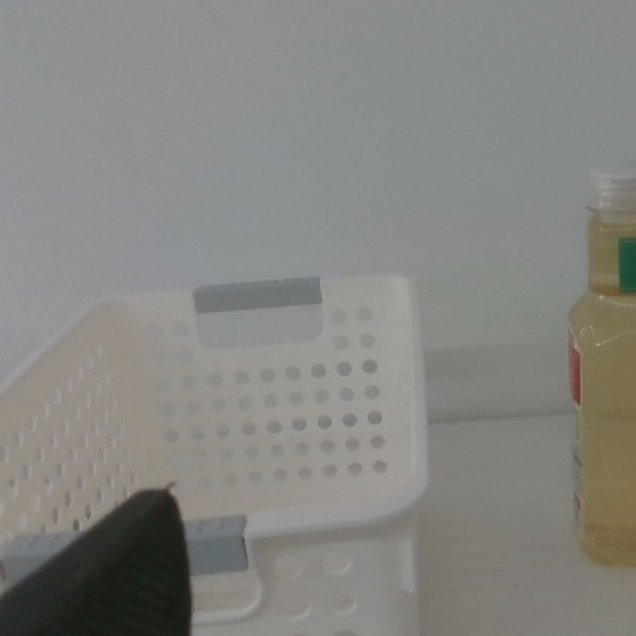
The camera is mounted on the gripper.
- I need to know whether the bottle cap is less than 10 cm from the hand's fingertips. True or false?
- false
